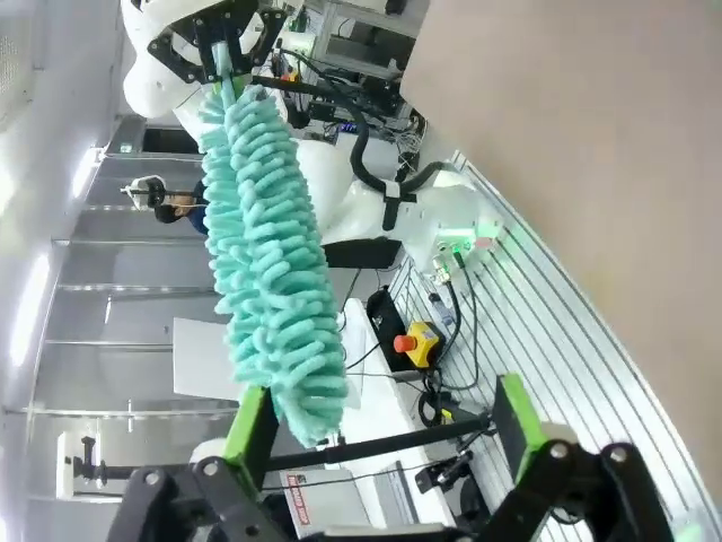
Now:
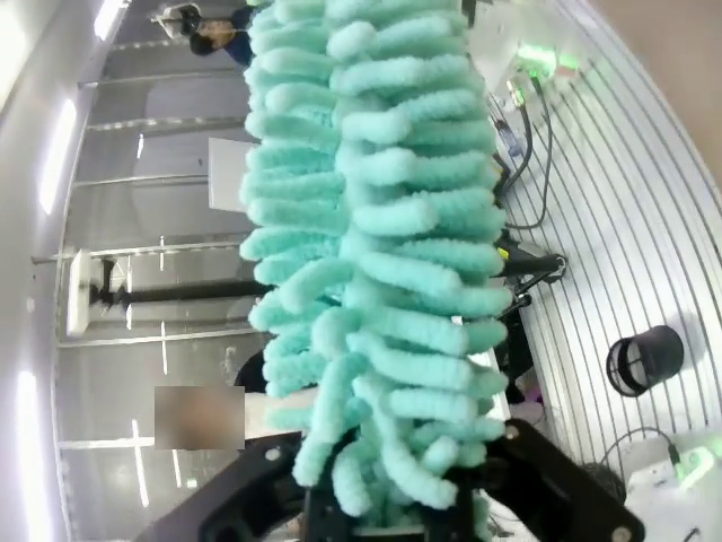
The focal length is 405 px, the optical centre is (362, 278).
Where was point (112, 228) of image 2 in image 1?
[81, 389]
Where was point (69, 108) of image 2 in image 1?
[42, 263]
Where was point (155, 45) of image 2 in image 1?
[123, 209]
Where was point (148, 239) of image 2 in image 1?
[115, 402]
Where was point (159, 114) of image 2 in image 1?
[126, 281]
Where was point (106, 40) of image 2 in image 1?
[79, 197]
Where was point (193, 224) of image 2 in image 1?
[160, 391]
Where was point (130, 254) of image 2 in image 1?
[98, 417]
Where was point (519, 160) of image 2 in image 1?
[452, 328]
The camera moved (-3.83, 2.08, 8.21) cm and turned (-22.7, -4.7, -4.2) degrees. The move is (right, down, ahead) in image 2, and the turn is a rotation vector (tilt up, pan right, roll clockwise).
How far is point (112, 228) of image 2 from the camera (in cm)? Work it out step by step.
In image 1: (81, 389)
Lens distortion: too large to triangulate
Estimated depth ~ 234.8 cm
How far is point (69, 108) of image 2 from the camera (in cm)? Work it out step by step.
In image 1: (42, 263)
Lens distortion: too large to triangulate
Estimated depth ~ 240.8 cm
